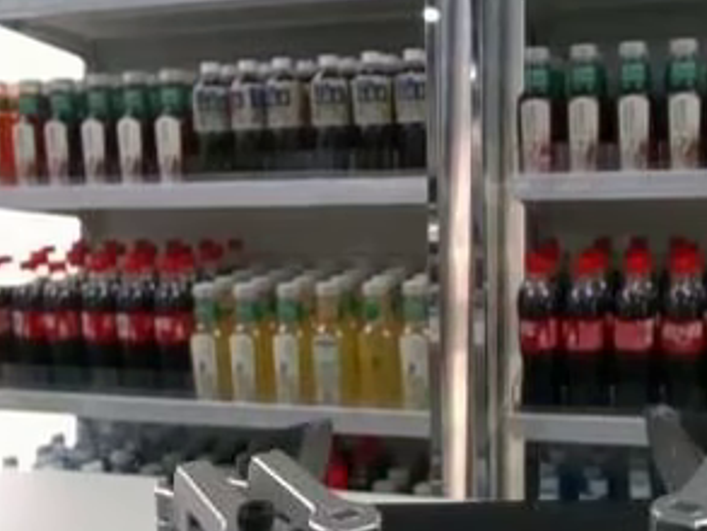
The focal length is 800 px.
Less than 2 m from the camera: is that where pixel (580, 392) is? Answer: Yes
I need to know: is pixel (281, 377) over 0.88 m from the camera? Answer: Yes
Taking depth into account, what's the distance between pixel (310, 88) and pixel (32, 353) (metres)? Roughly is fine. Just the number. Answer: 0.7
